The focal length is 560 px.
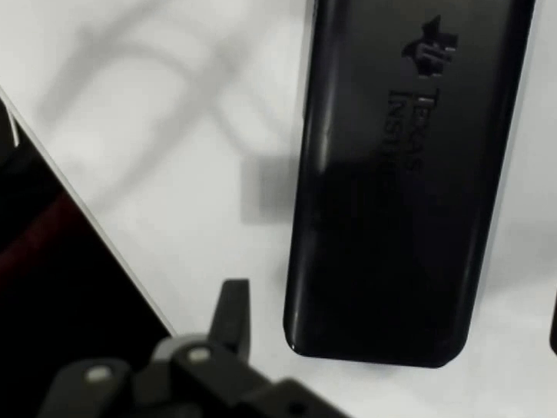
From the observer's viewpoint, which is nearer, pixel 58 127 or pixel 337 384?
pixel 58 127

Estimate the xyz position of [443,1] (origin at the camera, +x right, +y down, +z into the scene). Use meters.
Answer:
(0.062, -0.077, 0.213)

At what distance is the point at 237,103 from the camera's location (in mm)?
242

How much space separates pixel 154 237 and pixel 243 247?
0.041m

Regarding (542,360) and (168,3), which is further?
(542,360)

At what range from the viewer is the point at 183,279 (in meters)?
0.260

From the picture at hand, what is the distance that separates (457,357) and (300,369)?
77 millimetres

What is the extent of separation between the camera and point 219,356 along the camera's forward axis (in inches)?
4.48

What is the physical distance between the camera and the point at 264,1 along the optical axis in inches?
9.16

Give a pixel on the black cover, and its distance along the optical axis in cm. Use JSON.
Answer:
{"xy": [389, 267], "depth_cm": 24.1}

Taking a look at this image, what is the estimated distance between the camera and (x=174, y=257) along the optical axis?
0.846ft

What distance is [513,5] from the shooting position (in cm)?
21.3

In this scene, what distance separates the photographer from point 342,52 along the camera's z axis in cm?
21.8

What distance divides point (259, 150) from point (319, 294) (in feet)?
0.223

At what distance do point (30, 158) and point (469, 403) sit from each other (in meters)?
0.409

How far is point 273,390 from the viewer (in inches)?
3.70

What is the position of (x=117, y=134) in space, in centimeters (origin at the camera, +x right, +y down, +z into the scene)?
(-6.9, -3.2, 24.6)

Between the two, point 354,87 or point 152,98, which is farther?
point 152,98
